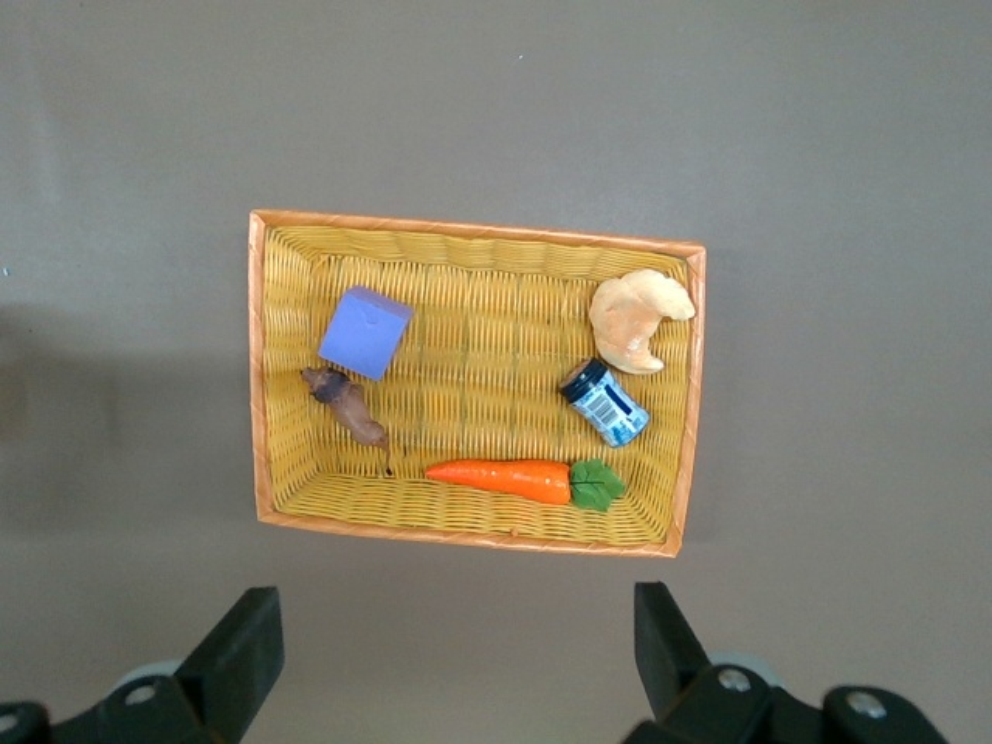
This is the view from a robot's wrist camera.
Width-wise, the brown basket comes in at 39.1 centimetres.
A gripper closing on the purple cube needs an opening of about 6.1 centimetres.
